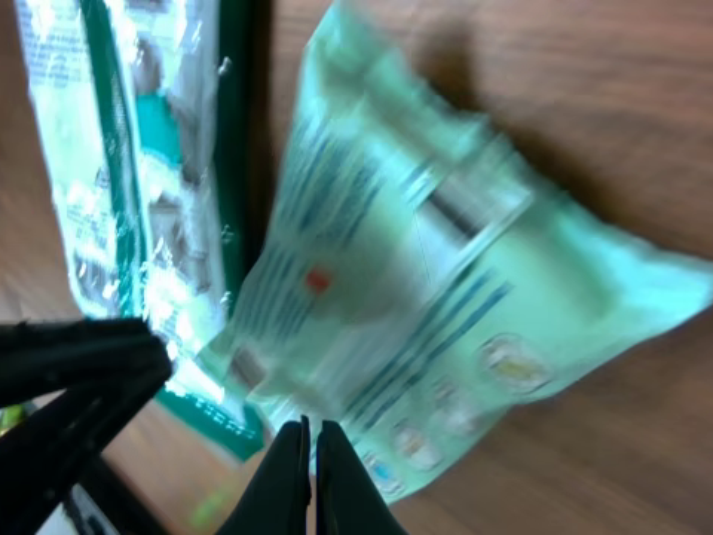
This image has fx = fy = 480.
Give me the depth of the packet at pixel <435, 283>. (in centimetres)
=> Depth: 10.2 cm.
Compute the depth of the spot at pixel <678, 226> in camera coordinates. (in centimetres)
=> Around 8.9 cm.
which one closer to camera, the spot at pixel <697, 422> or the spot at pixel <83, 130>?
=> That would be the spot at pixel <697, 422>.
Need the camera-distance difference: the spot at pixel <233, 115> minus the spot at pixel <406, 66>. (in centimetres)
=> Roughly 2.9 cm farther from the camera.
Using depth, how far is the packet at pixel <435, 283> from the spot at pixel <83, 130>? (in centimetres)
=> It's about 15.5 cm.
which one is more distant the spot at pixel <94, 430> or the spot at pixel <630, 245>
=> The more distant is the spot at pixel <94, 430>.
